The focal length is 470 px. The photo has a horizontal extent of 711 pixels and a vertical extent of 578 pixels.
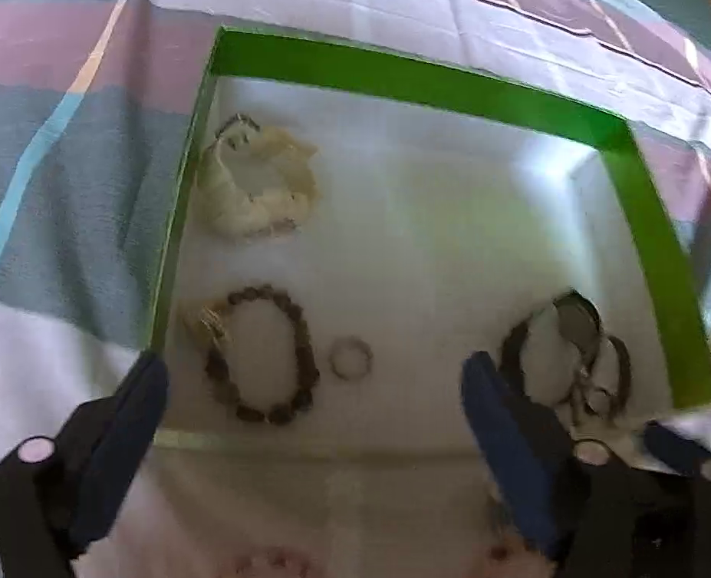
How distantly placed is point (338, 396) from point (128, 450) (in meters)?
0.15

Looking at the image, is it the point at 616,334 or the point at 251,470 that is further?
the point at 616,334

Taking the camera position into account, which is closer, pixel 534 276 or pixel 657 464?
pixel 657 464

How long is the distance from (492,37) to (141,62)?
0.33 m

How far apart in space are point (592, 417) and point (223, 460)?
0.678 feet

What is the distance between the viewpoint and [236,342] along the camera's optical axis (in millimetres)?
220

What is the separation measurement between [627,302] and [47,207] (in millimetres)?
358

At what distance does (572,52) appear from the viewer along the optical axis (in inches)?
17.55

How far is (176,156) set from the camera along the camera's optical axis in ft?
0.83

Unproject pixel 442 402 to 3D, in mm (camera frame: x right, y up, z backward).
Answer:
(45, -58, -235)

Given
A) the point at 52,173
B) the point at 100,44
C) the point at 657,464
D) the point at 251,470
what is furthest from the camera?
the point at 100,44

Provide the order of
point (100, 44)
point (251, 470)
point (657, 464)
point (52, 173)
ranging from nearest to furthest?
1. point (657, 464)
2. point (251, 470)
3. point (52, 173)
4. point (100, 44)

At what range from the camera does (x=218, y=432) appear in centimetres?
20.0

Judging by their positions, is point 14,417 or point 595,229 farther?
point 595,229

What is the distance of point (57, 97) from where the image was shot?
249 millimetres

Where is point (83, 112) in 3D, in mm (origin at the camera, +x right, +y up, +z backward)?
(-172, 109, -249)

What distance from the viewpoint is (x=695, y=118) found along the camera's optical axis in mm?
482

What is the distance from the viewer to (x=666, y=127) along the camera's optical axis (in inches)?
17.19

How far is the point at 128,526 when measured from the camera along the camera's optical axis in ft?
0.56

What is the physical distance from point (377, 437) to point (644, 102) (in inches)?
19.24

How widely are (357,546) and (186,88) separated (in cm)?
28.9

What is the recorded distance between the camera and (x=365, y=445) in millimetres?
216

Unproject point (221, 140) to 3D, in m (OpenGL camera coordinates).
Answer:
(-0.063, 0.069, -0.208)
